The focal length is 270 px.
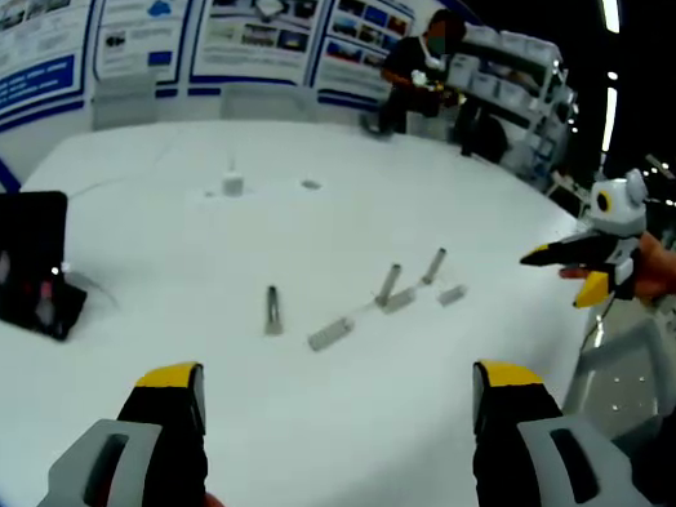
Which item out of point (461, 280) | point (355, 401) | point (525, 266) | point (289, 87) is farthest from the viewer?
point (289, 87)

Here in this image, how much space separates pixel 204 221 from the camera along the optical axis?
37.3 cm

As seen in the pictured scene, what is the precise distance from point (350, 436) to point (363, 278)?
208 mm

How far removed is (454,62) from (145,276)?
3108 millimetres

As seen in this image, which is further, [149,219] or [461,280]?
[461,280]

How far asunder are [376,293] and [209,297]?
0.657 ft

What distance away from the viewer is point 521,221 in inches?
29.83

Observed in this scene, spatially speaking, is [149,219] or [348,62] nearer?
[149,219]

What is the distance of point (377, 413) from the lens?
21.6cm

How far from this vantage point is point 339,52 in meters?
1.89

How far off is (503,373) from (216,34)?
7.164 ft

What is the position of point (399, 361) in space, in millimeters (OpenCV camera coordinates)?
(64, 114, 267)

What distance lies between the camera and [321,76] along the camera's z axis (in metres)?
1.99

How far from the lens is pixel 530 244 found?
622 mm

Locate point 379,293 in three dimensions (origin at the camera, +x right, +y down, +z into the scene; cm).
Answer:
(5.1, 4.9, 32.6)

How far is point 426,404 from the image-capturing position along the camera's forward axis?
23.1 centimetres

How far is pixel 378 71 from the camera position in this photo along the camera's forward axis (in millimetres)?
2213
